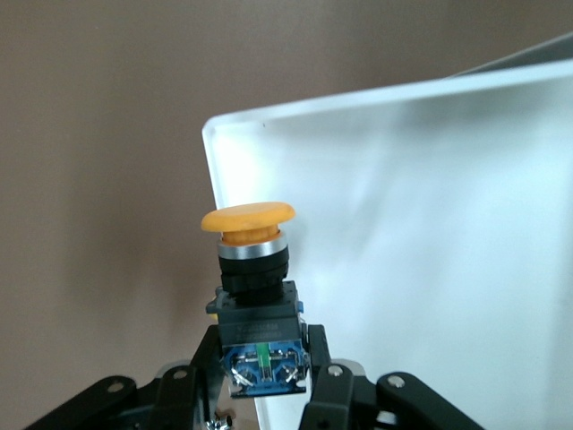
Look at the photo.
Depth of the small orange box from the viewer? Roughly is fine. I don't see a small orange box.
Looking at this photo, what's the depth of point (355, 221)? Roughly is fine. Roughly 9 inches.
